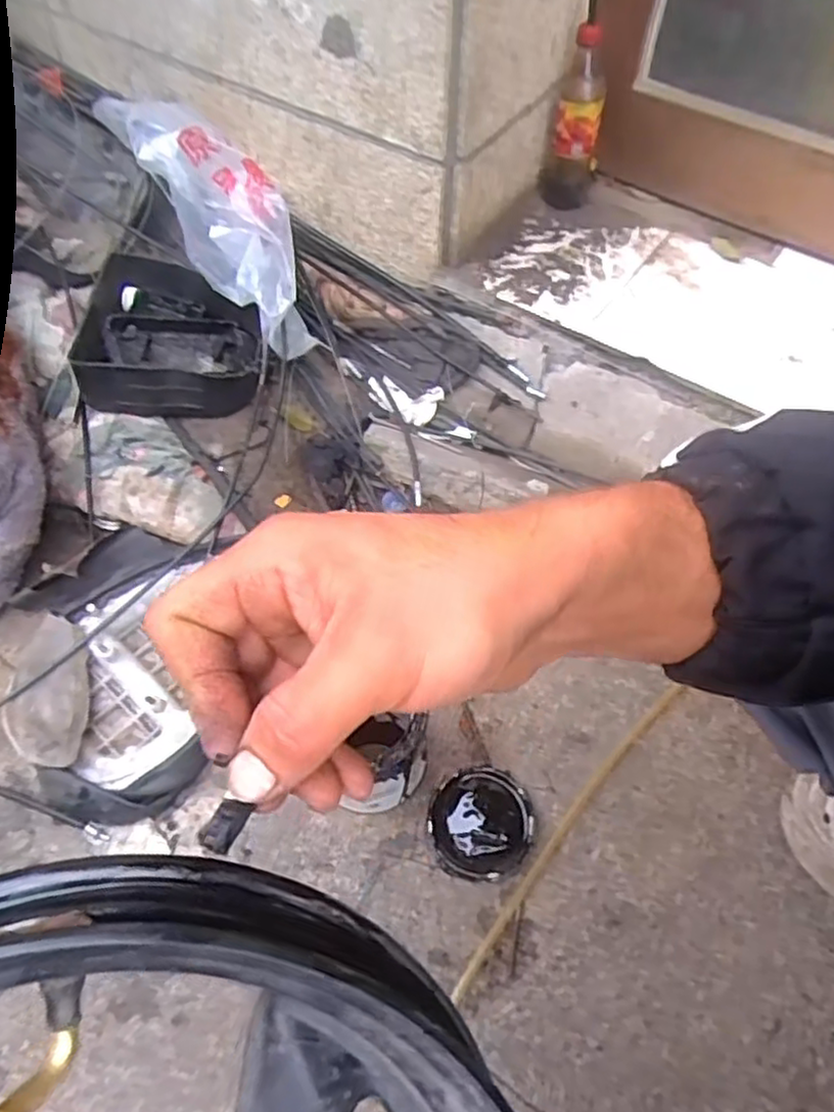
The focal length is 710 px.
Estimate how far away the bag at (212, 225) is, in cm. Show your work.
Edge pixels: (138, 100), (305, 355)
Actual size ≈ 36.7 cm
Size in the image = sqrt((305 - 138)^2 + (355 - 100)^2) = 305 px
Distance from the camera = focal length * actual size / size in the image = 710 * 36.7 / 305 = 85.4 cm
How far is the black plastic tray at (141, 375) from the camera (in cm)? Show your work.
Edge pixels: (70, 349), (259, 349)
Actual size ≈ 23.5 cm
Size in the image = 259 - 70 = 189 px
Distance from the camera = focal length * actual size / size in the image = 710 * 23.5 / 189 = 88.3 cm
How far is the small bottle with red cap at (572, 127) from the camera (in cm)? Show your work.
Edge pixels: (594, 22), (559, 209)
Actual size ≈ 26.1 cm
Size in the image = sqrt((594 - 559)^2 + (209 - 22)^2) = 190 px
Distance from the camera = focal length * actual size / size in the image = 710 * 26.1 / 190 = 97.5 cm
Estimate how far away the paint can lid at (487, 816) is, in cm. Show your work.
Edge pixels: (481, 765), (480, 881)
Actual size ≈ 10.6 cm
Size in the image = sqrt((481 - 480)^2 + (881 - 765)^2) = 116 px
Distance from the camera = focal length * actual size / size in the image = 710 * 10.6 / 116 = 64.9 cm
